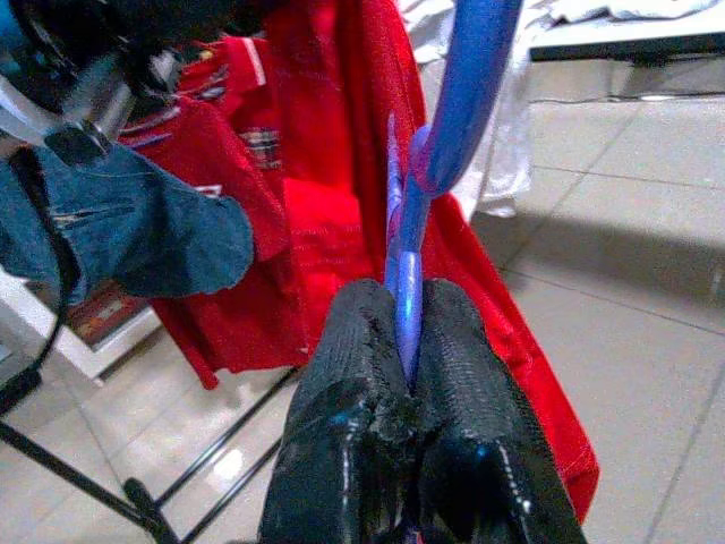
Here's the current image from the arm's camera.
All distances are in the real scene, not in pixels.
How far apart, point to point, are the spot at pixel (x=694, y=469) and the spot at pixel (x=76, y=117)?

Approx. 101.1 cm

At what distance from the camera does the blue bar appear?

Approx. 8.1 cm

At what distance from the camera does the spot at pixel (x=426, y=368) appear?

Approx. 6.8 cm

